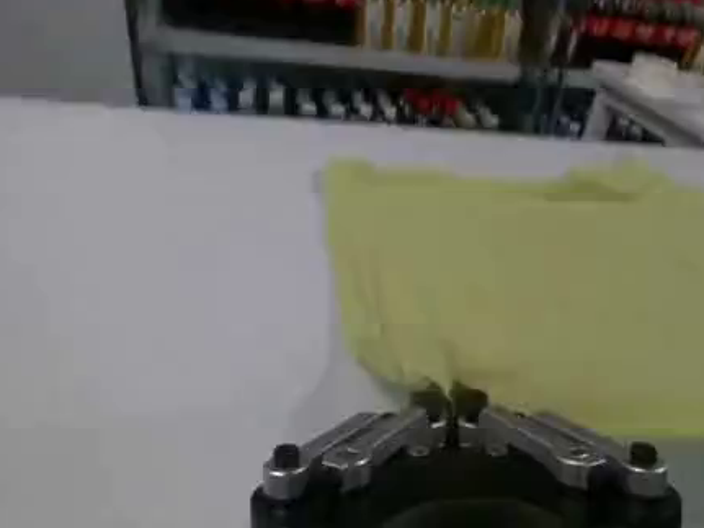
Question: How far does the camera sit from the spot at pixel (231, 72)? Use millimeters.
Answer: 1459 mm.

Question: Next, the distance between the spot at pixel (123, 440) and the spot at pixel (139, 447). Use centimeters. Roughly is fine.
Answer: 1 cm.

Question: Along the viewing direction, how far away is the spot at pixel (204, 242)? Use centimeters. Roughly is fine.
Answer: 43 cm.

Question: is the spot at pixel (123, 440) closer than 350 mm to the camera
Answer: Yes.

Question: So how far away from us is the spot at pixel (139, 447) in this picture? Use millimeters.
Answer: 273 mm.

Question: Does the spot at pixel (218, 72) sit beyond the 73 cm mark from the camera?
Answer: Yes.

